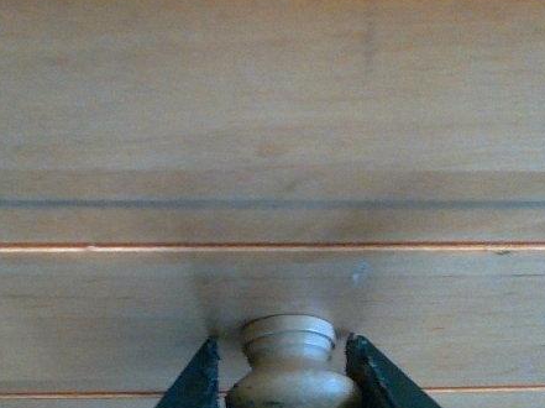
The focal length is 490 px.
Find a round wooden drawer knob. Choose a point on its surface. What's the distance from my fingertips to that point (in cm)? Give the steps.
Where the fingertips would meet: at (274, 345), depth ≈ 10.0 cm
Round wooden drawer knob: at (293, 391), depth ≈ 8.1 cm
Forward = object depth - fingertip depth = 8.1 - 10.0 = -1.9 cm
Right of the fingertips ≈ 0.2 cm
Down from the fingertips ≈ 0.3 cm
Total distance = sqrt(forward^2 + right^2 + down^2) = sqrt((-1.9)^2 + 0.2^2 + 0.3^2) = 1.9 cm
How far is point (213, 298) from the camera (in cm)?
8.3
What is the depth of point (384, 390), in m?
0.08
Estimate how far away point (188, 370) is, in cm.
7.9
